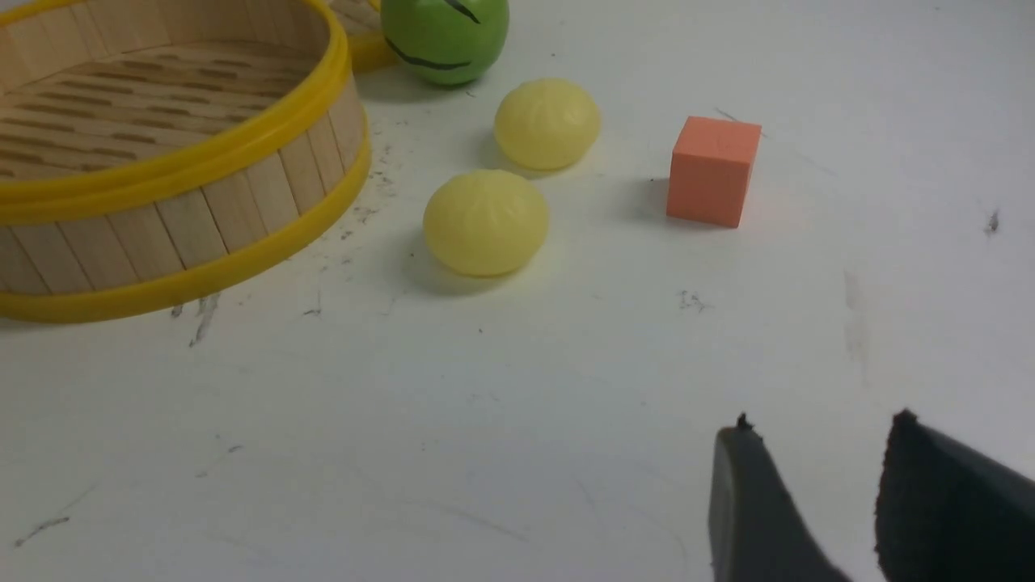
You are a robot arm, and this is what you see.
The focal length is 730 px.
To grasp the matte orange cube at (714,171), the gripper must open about 0.03 m.
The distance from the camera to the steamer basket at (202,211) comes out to 0.30 m.
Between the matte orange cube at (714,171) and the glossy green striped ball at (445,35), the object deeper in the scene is the glossy green striped ball.
